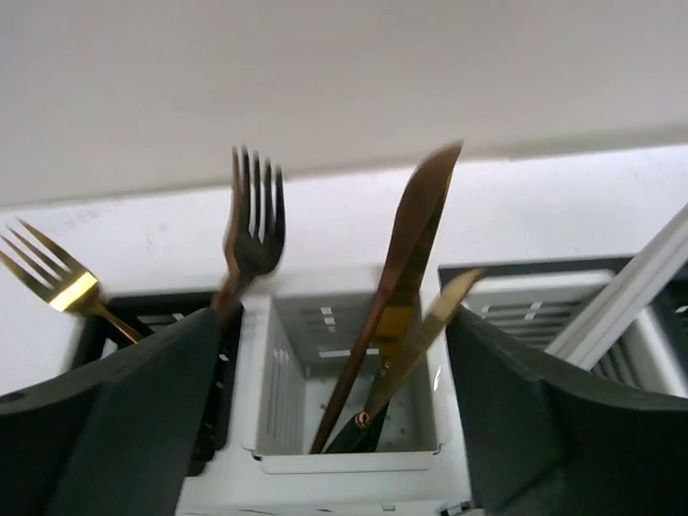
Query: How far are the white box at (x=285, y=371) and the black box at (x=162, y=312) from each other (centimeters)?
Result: 7.2 cm
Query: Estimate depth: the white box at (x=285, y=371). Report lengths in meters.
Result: 0.233 m
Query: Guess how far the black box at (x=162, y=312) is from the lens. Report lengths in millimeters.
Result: 223 mm
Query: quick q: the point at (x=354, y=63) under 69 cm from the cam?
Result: yes
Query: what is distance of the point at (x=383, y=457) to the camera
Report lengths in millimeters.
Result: 167 mm
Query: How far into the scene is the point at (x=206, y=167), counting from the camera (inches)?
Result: 16.7 in
